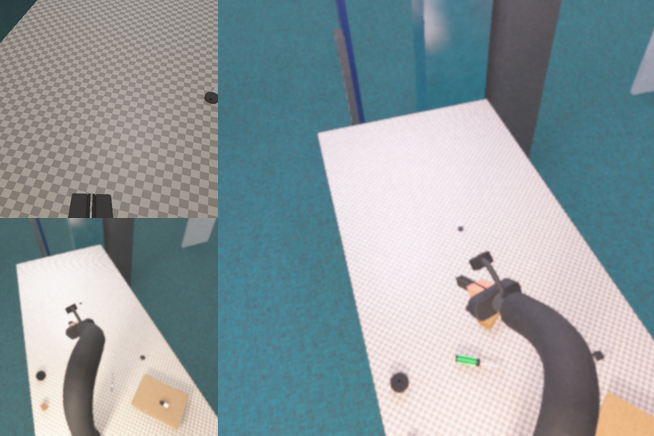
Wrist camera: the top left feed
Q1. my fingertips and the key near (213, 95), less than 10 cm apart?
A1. No.

